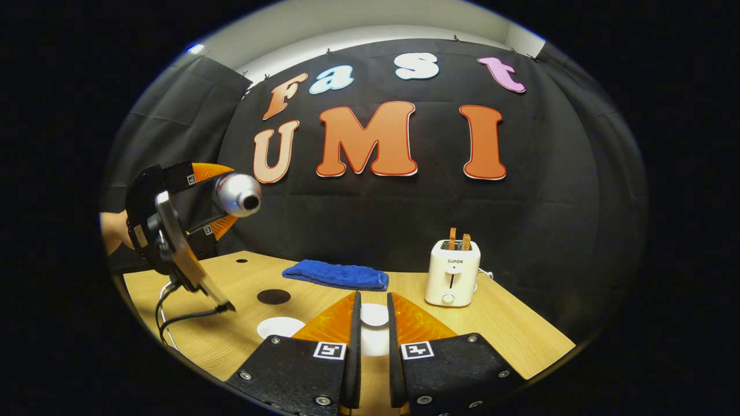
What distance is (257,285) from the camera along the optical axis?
1.483ft

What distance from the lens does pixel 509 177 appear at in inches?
18.09

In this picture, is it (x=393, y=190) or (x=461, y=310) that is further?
(x=393, y=190)

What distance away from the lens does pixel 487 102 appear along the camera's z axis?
1.455ft

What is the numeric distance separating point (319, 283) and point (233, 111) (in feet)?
4.654

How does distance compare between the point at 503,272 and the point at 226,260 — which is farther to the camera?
the point at 226,260

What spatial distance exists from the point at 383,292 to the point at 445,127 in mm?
615

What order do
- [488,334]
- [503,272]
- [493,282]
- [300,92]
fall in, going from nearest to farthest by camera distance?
1. [488,334]
2. [493,282]
3. [503,272]
4. [300,92]

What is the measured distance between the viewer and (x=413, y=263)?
61.4cm

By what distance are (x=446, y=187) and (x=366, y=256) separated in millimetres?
385

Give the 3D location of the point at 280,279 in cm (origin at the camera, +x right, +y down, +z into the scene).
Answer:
(-30.8, 25.6, 52.8)

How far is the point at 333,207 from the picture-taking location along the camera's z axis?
65.6cm

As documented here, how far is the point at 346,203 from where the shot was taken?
642 millimetres

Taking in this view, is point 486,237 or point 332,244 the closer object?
point 486,237

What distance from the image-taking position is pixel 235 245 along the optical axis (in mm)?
809

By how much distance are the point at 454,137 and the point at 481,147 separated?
0.096 meters

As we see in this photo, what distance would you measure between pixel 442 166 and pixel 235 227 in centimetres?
101.9

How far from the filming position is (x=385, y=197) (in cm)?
60.1

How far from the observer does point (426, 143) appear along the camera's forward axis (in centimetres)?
53.3

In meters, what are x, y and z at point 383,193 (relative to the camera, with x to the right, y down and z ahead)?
(0.039, -0.072, 0.601)

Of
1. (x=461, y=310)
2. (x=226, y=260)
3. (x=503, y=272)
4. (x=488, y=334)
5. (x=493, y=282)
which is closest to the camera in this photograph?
(x=488, y=334)

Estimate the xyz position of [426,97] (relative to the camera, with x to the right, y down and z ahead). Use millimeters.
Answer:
(197, -467, 517)

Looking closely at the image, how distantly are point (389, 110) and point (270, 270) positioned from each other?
2.618ft
